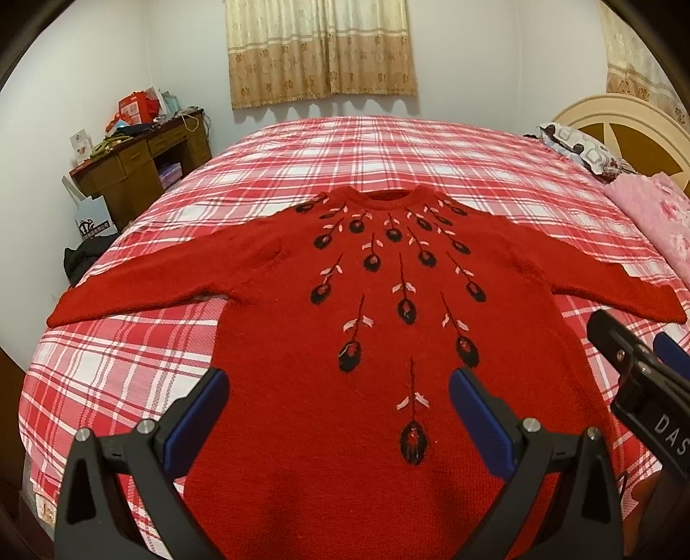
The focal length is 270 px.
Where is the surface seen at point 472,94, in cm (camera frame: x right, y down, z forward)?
(109.7, -161.6, 147.2)

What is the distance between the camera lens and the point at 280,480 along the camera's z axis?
14.5 cm

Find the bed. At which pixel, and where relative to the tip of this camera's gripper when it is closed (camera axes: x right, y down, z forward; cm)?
(388, 151), offset (13.5, -40.4, 47.3)

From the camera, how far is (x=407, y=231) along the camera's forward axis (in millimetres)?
326

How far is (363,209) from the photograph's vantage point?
36.9 centimetres

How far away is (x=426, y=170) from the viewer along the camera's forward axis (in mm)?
496

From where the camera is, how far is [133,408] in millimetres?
172

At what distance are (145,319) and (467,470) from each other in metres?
0.346

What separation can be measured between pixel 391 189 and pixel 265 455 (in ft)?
1.388

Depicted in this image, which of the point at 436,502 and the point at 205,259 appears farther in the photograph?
the point at 205,259

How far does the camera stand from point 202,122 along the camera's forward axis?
1708mm

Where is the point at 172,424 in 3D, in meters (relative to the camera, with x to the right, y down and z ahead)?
(-0.052, 0.041, 0.064)

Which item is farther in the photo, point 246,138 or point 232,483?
point 246,138

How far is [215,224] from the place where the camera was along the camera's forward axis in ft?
1.273

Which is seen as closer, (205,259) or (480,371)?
(480,371)

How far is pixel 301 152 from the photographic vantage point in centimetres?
63.2

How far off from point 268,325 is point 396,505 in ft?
0.601

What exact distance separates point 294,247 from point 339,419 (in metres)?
0.212
